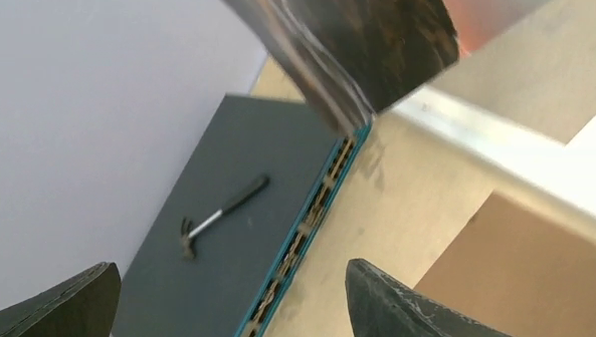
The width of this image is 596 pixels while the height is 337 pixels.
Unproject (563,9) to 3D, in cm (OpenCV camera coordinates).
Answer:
(28.0, -16.8, 50.0)

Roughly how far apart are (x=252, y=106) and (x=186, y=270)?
0.27 meters

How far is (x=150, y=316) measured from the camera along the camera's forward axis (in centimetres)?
59.5

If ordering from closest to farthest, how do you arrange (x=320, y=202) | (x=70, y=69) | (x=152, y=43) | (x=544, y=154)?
1. (x=544, y=154)
2. (x=320, y=202)
3. (x=70, y=69)
4. (x=152, y=43)

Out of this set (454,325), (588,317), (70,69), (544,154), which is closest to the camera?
(454,325)

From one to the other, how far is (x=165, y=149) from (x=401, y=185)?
0.40m

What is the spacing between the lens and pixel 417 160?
1.689 ft

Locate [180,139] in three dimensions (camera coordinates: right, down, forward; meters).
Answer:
(-0.201, -0.049, 0.725)

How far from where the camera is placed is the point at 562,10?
0.50 metres

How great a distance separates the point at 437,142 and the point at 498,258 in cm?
15.2

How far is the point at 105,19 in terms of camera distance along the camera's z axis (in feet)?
2.01

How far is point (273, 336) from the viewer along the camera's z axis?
0.51 metres

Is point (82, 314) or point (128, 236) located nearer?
point (82, 314)

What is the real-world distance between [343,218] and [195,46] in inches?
15.45

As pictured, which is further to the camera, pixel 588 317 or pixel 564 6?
pixel 564 6

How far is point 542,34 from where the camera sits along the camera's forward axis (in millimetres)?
499

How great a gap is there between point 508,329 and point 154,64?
23.09 inches

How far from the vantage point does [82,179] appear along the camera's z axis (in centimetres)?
61.7

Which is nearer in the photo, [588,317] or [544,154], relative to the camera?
[588,317]

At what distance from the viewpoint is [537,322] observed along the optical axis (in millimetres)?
369

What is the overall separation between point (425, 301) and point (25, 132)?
60.9 cm

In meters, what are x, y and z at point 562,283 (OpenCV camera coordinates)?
(0.218, 0.096, 0.374)

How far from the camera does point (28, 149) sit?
0.56 meters
